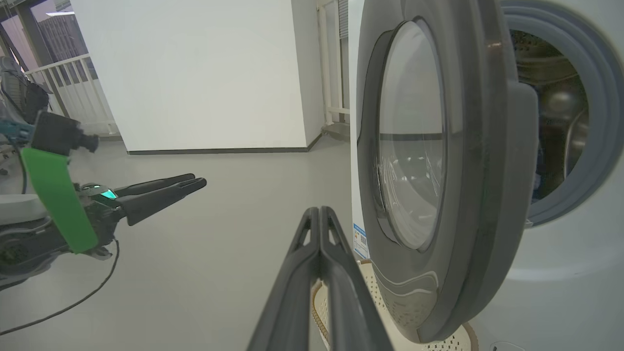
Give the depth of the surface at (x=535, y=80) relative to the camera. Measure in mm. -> 290 mm or so.
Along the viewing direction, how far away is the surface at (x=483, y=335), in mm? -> Depth: 434 mm.
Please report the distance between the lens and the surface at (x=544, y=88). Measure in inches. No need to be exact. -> 11 in.
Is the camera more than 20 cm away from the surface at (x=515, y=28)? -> yes
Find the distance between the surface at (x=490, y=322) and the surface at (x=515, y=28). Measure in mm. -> About 471 mm.
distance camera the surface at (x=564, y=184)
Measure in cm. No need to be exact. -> Somewhere near 29 cm.
